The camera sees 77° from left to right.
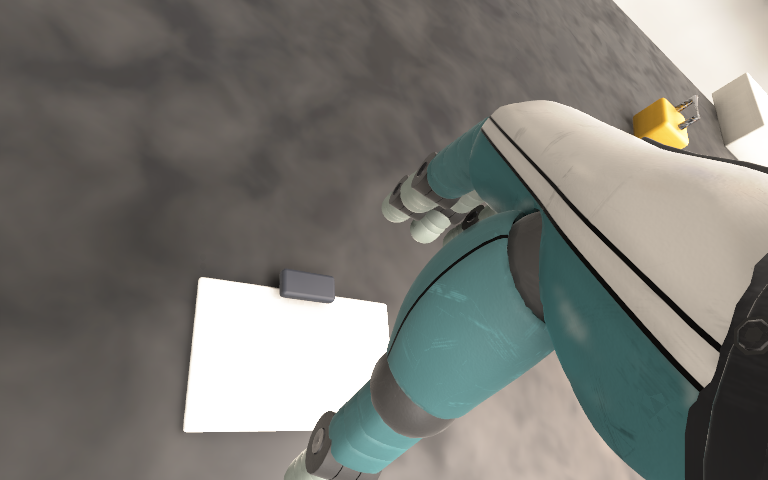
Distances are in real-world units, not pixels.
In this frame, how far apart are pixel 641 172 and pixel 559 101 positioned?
47.8cm

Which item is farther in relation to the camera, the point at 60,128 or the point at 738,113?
the point at 738,113

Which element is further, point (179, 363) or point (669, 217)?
point (179, 363)

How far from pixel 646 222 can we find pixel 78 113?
238mm

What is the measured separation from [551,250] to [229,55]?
0.261 metres

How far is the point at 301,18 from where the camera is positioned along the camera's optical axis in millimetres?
334

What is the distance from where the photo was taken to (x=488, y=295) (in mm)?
88

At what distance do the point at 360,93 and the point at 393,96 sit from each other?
0.099 feet

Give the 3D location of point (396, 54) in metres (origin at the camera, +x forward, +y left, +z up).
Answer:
(0.379, -0.010, 0.145)

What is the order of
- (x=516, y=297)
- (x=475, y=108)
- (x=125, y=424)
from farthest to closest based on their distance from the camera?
(x=475, y=108), (x=125, y=424), (x=516, y=297)

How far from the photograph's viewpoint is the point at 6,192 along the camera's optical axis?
0.624 feet

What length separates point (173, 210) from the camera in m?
0.225

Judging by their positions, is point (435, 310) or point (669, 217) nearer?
point (669, 217)

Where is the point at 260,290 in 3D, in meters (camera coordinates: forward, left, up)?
(0.229, 0.058, -0.024)

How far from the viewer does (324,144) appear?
29.6 cm

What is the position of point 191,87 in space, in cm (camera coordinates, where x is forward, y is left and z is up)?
(25.9, 10.3, 8.1)

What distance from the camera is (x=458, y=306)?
0.092 m

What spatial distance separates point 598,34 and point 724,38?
85.5 centimetres

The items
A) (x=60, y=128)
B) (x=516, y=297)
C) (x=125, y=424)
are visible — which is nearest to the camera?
(x=516, y=297)

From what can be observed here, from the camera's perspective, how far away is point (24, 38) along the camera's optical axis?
8.68 inches

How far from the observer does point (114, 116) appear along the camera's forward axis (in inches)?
8.99

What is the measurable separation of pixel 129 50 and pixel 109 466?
0.195 m

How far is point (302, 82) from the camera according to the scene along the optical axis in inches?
12.12
